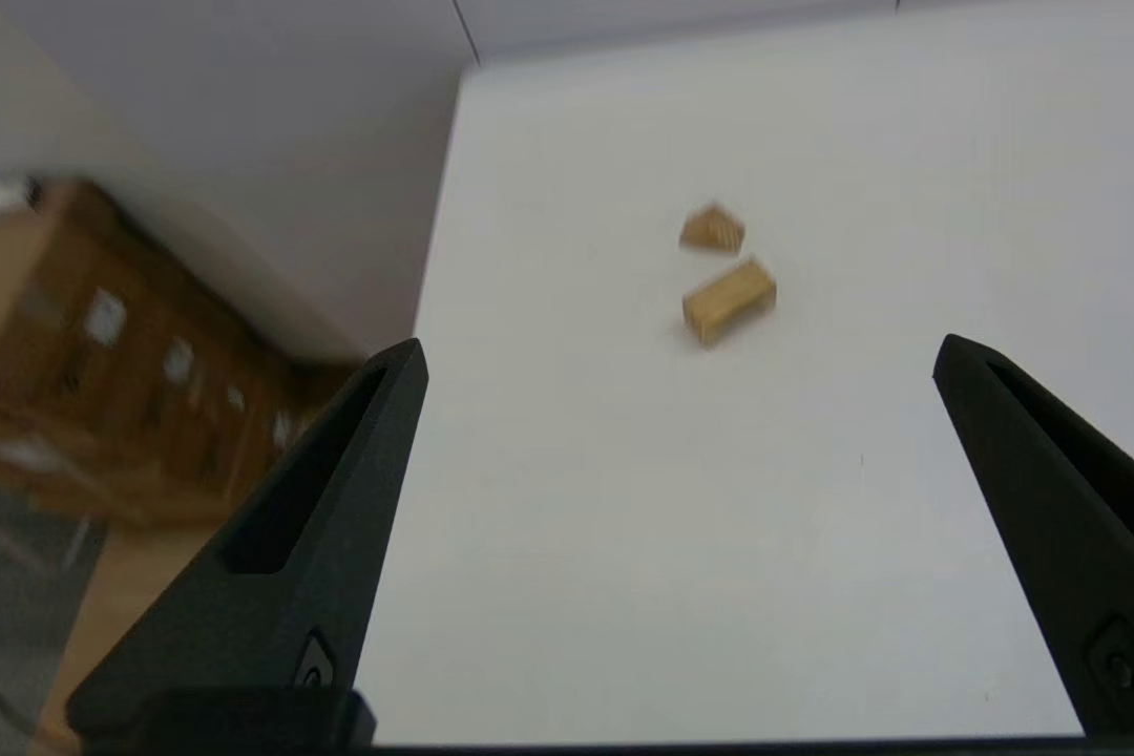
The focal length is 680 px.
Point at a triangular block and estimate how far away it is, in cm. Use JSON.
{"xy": [714, 228], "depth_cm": 51.1}
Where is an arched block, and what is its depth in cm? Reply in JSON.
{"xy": [729, 300], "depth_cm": 45.8}
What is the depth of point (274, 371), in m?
1.30
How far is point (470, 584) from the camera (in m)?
0.43
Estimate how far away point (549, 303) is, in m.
0.52
